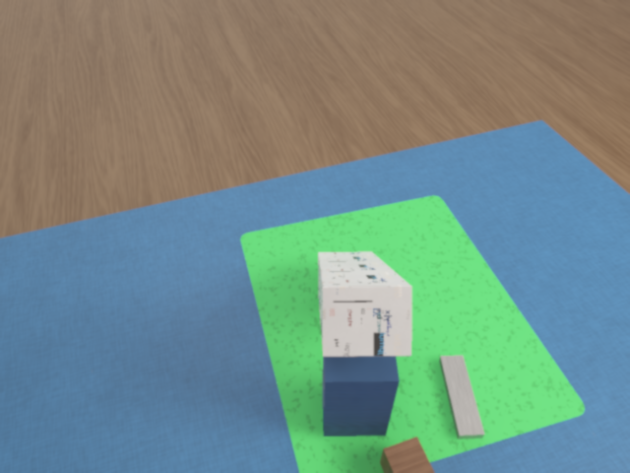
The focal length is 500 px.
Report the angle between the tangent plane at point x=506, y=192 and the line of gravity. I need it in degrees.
90
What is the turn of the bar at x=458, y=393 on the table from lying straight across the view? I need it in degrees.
88
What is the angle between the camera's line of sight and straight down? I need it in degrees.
44
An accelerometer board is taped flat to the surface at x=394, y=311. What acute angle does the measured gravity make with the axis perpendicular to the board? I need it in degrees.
48
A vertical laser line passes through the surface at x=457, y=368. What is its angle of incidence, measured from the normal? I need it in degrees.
0
